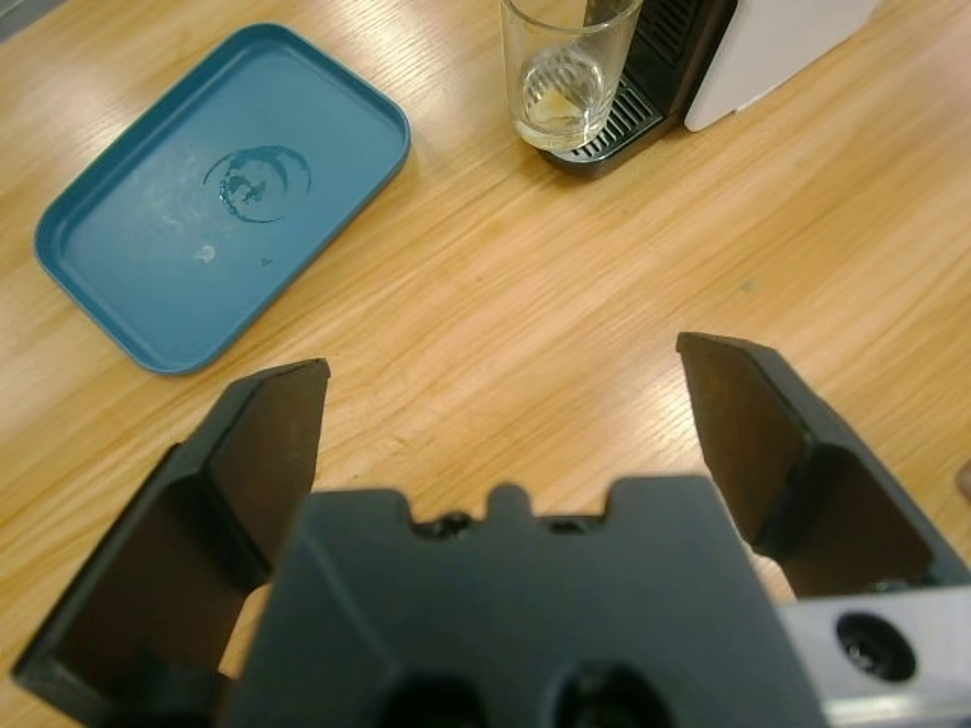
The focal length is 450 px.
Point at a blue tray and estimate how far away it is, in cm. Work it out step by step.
Position in the image: (210, 203)
Edges: (94, 320), (345, 69)
Size in the image = √((345 - 94)² + (320 - 69)²) = 355 px
Actual size ≈ 24.1 cm
Depth = focal length × actual size / size in the image = 450 × 24.1 / 355 = 30.5 cm
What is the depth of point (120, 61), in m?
0.334
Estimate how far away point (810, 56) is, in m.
0.311
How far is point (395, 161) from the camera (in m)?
0.303
